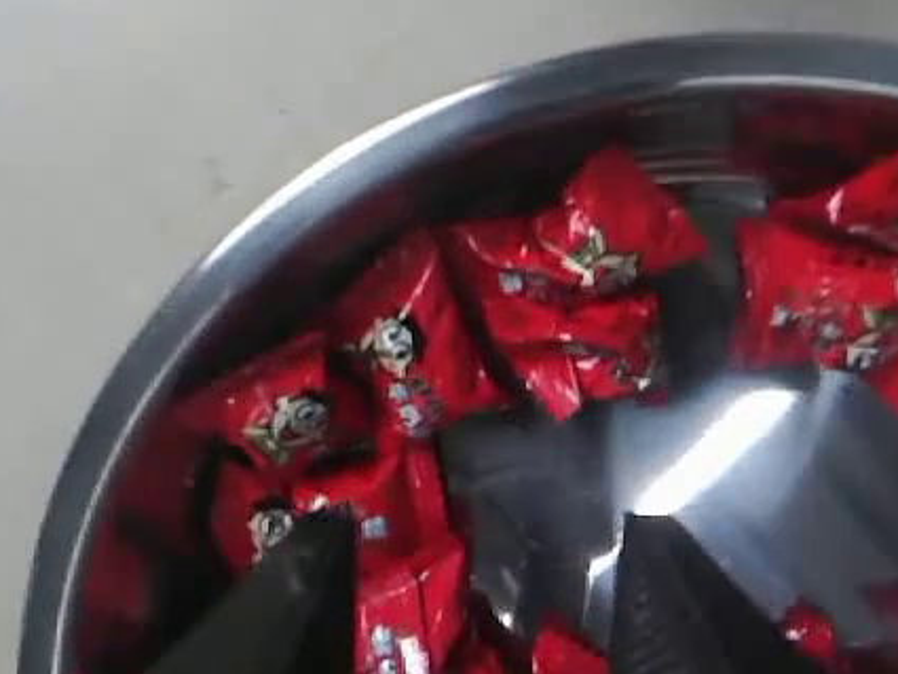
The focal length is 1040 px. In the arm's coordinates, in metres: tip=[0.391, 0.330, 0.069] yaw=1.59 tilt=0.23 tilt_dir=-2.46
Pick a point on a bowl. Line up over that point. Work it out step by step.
Bowl: at (852, 495)
Going straight down, the gripper lands at: (543, 413)
Offset right in the picture ≈ 0.058 m
Offset up in the picture ≈ -0.015 m
Picture right, in the arm's axes = (cos(yaw), sin(yaw)) = (cos(1.59), sin(1.59)) = (-0.019, 1.000)
Picture up, in the arm's axes = (-sin(yaw), cos(yaw)) = (-1.000, -0.019)
Move = offset right · picture right + offset up · picture up = 0.058 · (-0.019, 1.000) + (-0.015) · (-1.000, -0.019) = (0.014, 0.058) m
Target = tip + move = (0.391, 0.330) + (0.014, 0.058) = (0.405, 0.388) m
Distance to move = √(0.014² + 0.058²) = 0.060 m
Already lined up (within 0.02 m)? 0.060 ≥ 0.02, so no
